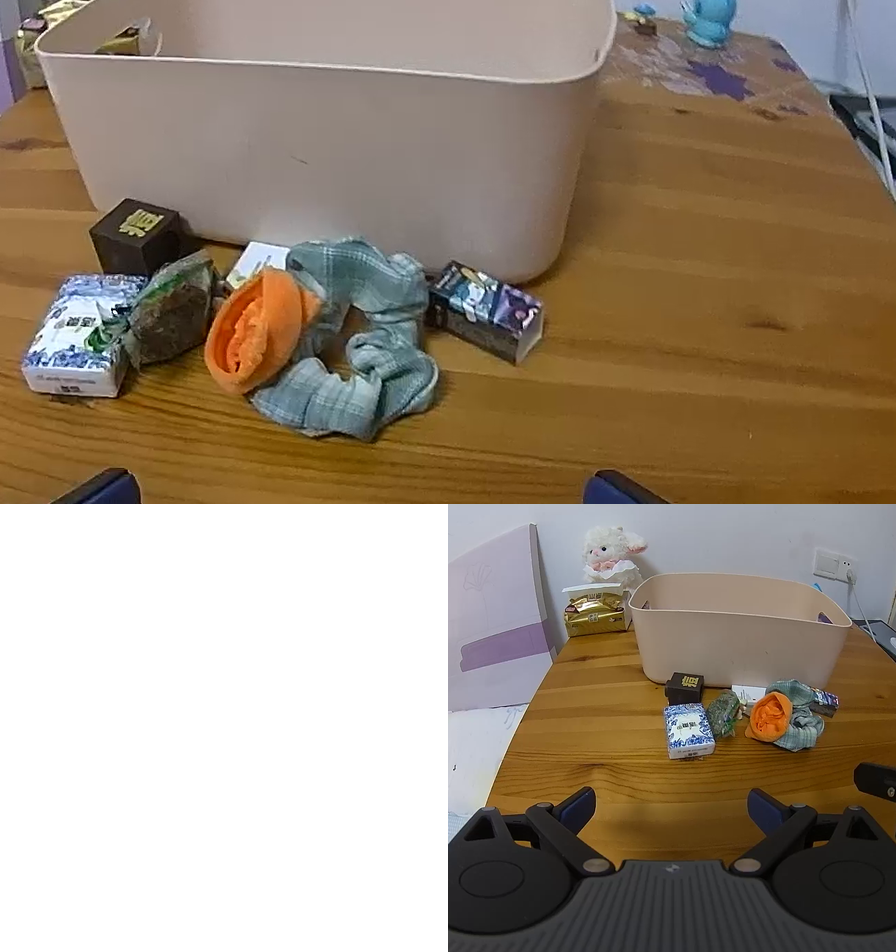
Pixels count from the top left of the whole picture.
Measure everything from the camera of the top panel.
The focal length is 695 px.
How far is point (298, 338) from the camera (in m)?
0.269
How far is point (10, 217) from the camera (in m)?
0.407
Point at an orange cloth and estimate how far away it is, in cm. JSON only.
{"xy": [258, 340], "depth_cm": 25.6}
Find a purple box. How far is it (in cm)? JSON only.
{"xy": [488, 310], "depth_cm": 29.5}
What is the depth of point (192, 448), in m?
0.276
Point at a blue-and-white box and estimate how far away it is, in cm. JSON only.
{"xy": [78, 345], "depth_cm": 28.9}
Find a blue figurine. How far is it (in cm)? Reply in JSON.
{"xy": [710, 11], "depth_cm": 55.6}
